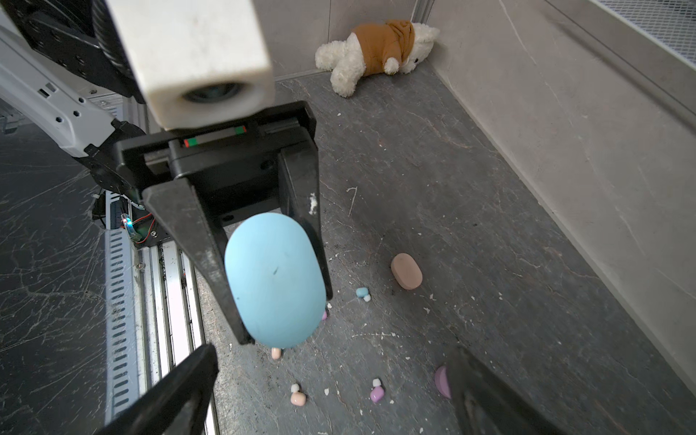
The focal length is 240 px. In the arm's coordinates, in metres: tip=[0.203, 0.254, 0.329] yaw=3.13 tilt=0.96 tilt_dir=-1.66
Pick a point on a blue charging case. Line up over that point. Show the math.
Blue charging case: pixel (274, 278)
Going straight down, the gripper lands at: (309, 356)
Error right in the image ≈ -0.024 m
Error up in the image ≈ 0.030 m
Image right, in the arm's axes = (cos(yaw), sin(yaw)) = (cos(3.13), sin(3.13)) = (-1.000, 0.012)
Image up, in the arm's axes = (-sin(yaw), cos(yaw)) = (-0.012, -1.000)
Move = error right × image right + error up × image up = -0.024 × (-1.000, 0.012) + 0.030 × (-0.012, -1.000) = (0.024, -0.030) m
Goal = tip + move = (0.203, 0.254) + (0.024, -0.030) = (0.227, 0.224) m
Distance to move = √(0.024² + (-0.030)²) = 0.038 m
Lined up before moving (within 0.02 m)? 0.038 ≥ 0.02, so no
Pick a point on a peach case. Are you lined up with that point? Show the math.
Peach case: pixel (406, 271)
Going straight down, the gripper lands at: (309, 356)
Error right in the image ≈ 0.162 m
Error up in the image ≈ 0.120 m
Image right, in the arm's axes = (cos(yaw), sin(yaw)) = (cos(3.13), sin(3.13)) = (-1.000, 0.012)
Image up, in the arm's axes = (-sin(yaw), cos(yaw)) = (-0.012, -1.000)
Move = error right × image right + error up × image up = 0.162 × (-1.000, 0.012) + 0.120 × (-0.012, -1.000) = (-0.163, -0.118) m
Goal = tip + move = (0.203, 0.254) + (-0.163, -0.118) = (0.040, 0.136) m
Distance to move = √((-0.163)² + (-0.118)²) = 0.201 m
Lined up (within 0.02 m)? 0.201 ≥ 0.02, so no
